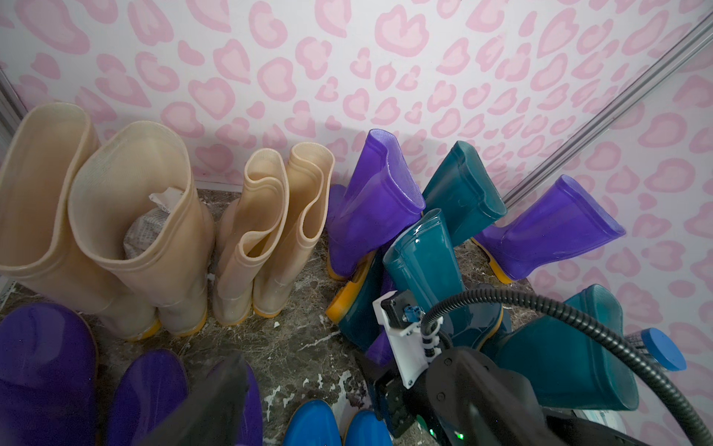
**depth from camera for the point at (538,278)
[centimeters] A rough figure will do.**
About 79 centimetres

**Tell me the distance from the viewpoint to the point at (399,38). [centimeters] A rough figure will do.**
About 44 centimetres

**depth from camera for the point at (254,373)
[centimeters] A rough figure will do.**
About 40 centimetres

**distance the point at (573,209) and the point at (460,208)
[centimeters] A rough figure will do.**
About 29 centimetres

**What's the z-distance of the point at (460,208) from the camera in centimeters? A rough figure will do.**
About 44 centimetres

